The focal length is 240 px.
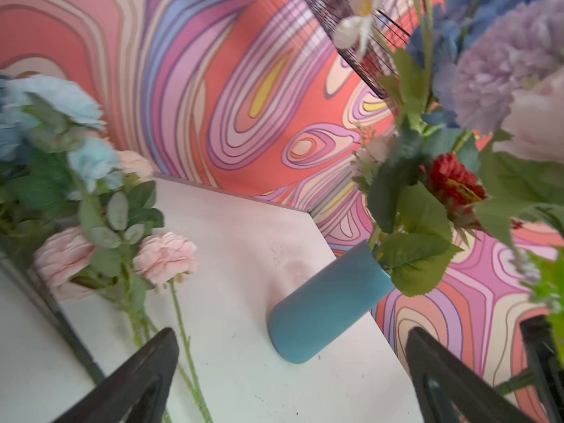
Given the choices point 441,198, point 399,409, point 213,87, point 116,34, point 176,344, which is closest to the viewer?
point 176,344

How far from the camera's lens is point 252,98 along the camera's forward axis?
487 millimetres

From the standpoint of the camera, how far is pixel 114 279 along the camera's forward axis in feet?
0.894

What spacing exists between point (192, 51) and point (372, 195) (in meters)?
0.354

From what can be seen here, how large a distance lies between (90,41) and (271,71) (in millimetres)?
278

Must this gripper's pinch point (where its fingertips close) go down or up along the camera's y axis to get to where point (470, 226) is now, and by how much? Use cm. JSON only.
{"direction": "up", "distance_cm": 3.6}

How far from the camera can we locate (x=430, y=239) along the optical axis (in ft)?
0.794

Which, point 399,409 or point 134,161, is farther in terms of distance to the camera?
point 399,409

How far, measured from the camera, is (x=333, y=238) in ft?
2.847

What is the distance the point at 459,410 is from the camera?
0.213 ft

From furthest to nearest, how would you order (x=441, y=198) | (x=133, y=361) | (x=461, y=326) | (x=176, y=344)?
(x=461, y=326) > (x=441, y=198) > (x=176, y=344) > (x=133, y=361)

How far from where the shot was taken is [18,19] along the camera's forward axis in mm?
281

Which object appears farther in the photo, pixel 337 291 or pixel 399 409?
pixel 399 409

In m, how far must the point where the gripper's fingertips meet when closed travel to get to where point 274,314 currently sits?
0.326

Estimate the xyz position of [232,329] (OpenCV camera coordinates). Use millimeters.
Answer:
(-73, 165, 361)

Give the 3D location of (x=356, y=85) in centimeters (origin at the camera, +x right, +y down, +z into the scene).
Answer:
(19.0, -30.1, 58.6)

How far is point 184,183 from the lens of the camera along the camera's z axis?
519 mm

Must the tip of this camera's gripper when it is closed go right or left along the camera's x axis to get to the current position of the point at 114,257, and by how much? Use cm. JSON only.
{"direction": "left", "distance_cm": 17.7}

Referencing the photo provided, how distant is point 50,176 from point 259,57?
35.6cm

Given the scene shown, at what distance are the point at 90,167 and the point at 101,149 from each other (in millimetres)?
23

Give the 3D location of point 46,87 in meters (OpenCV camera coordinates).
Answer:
(-0.214, -0.106, 0.223)

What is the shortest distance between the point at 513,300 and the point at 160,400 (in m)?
0.760

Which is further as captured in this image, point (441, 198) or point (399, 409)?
point (399, 409)

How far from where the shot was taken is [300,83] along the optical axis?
1.678 feet

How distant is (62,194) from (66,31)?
20.8cm

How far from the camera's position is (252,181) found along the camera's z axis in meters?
0.659

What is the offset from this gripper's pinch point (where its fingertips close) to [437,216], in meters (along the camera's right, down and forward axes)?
(0.149, -0.045, 0.130)
